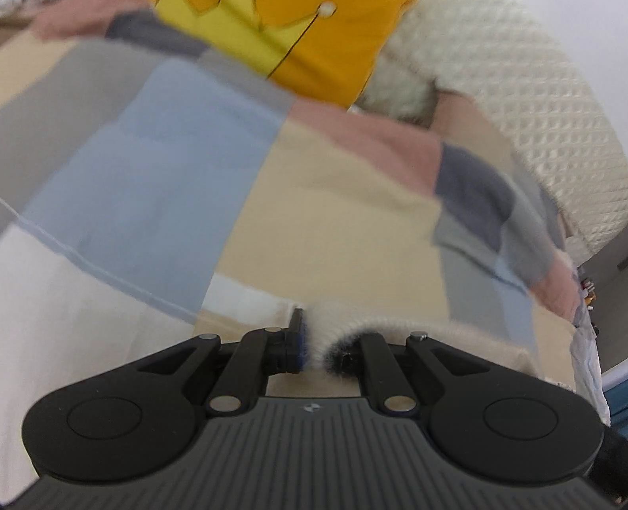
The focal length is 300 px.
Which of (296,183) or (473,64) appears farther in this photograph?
(473,64)

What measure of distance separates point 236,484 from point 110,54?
0.316 metres

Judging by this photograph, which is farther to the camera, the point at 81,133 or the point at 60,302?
the point at 81,133

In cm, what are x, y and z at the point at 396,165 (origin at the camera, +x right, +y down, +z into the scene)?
(9.0, -9.7, 30.7)

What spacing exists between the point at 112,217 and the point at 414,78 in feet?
2.005

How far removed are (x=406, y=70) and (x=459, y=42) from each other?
0.146 meters

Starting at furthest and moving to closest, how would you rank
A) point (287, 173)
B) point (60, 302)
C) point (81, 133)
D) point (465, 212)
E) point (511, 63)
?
1. point (511, 63)
2. point (465, 212)
3. point (287, 173)
4. point (81, 133)
5. point (60, 302)

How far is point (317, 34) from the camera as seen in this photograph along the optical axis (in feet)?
1.198

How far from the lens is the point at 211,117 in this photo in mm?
213

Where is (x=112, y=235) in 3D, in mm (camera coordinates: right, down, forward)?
(-109, -10, 135)

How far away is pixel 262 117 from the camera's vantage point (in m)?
0.243

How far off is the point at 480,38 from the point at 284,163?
580 millimetres

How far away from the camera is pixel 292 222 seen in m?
0.208

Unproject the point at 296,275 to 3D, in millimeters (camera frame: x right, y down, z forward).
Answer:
(-11, 13, 184)

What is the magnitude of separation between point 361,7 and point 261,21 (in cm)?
16.9

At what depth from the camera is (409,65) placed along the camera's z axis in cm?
50.7

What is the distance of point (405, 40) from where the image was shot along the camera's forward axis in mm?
472

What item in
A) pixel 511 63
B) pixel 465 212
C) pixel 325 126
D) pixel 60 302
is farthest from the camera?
pixel 511 63

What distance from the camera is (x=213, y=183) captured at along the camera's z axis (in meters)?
0.191

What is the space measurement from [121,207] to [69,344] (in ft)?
0.275

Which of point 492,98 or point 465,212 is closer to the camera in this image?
point 465,212

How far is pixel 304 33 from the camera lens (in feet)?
1.176

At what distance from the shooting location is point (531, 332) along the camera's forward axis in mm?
313
